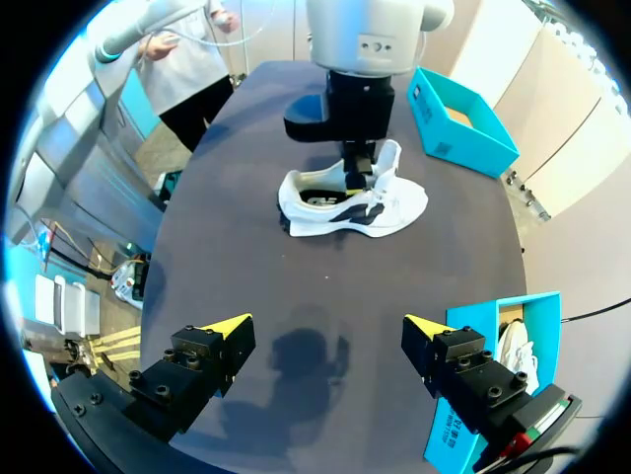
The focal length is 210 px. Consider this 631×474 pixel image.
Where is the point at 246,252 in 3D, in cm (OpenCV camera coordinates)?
(-15.4, 1.7, 36.9)

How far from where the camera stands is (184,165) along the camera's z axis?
1342 mm

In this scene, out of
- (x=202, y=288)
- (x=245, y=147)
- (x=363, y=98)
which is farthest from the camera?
(x=245, y=147)

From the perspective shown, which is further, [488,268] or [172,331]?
[488,268]

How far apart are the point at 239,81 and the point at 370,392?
2844 millimetres

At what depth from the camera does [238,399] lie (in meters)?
0.27

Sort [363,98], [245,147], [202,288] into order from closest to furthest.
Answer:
[363,98] < [202,288] < [245,147]

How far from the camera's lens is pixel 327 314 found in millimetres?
343

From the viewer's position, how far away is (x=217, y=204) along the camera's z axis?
398 mm

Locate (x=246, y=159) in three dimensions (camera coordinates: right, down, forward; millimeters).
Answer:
(-197, -200, 444)

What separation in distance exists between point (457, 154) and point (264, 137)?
53.1 centimetres

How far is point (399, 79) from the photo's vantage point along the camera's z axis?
67.9 cm

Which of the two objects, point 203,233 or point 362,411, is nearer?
point 362,411

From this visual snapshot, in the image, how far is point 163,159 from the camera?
1367 mm

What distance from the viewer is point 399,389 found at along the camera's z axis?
0.30 m

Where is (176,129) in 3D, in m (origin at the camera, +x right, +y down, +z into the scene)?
(-0.737, -0.548, 0.694)

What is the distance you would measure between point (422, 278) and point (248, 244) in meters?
0.34

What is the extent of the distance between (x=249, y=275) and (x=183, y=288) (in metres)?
0.15

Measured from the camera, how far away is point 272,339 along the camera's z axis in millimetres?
320

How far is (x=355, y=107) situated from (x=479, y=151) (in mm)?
493

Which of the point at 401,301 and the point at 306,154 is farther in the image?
the point at 306,154

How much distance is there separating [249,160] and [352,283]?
0.36 metres

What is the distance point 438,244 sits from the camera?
1.331 feet
